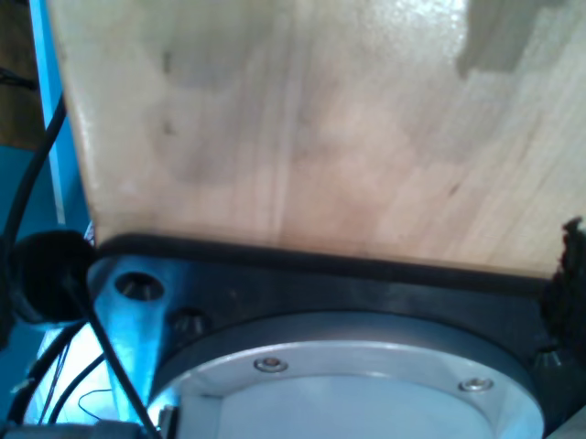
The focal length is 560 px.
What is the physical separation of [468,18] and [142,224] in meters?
0.081

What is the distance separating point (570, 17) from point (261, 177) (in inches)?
2.49

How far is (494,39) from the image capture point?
9.5 centimetres

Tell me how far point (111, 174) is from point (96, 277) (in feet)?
0.101

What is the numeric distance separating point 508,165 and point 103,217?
0.089 m

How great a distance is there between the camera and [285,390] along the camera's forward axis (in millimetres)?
140

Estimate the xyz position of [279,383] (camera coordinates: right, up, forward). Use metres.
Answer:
(-0.003, -0.041, 0.142)

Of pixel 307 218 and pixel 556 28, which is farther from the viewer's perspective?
pixel 307 218

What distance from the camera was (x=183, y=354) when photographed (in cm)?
14.5

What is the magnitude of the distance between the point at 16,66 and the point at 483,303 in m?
1.148

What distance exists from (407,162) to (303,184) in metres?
0.022

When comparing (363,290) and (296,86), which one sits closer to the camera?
(296,86)

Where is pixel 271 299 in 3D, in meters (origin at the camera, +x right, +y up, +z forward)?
(-0.005, -0.019, 0.139)

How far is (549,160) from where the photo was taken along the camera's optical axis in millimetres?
113

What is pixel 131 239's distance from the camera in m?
0.133

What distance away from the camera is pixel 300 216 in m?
0.127

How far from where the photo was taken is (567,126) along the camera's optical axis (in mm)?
107

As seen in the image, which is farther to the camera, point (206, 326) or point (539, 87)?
point (206, 326)

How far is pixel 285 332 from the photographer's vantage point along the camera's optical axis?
13.4 cm

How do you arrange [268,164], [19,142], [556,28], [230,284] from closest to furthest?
[556,28], [268,164], [230,284], [19,142]

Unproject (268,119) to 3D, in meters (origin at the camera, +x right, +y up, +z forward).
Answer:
(-0.004, 0.020, 0.108)

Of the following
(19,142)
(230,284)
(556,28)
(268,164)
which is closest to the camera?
(556,28)

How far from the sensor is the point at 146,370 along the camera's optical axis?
0.529 ft
